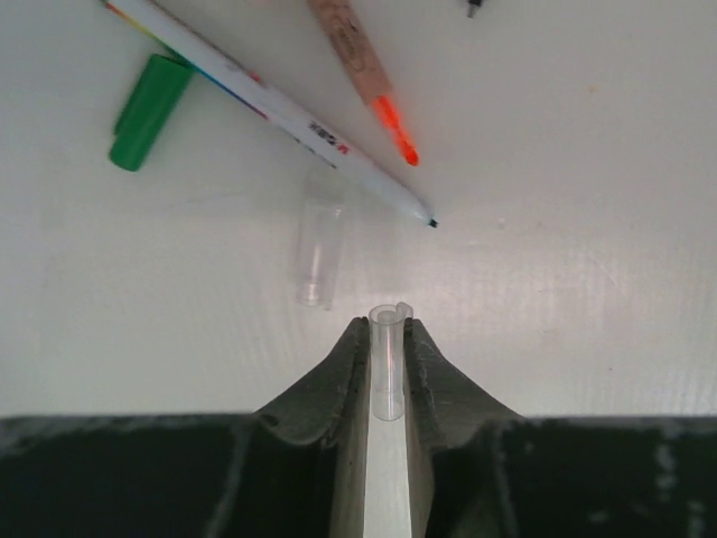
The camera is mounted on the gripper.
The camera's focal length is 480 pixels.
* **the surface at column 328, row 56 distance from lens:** 15.9 cm
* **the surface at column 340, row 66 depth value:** 16.0 cm
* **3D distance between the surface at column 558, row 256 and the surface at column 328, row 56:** 11.2 cm
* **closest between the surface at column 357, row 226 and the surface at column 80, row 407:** the surface at column 357, row 226
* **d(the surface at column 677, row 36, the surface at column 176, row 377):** 23.2 cm
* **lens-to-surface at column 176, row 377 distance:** 21.7 cm
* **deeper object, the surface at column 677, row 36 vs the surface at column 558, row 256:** the surface at column 558, row 256
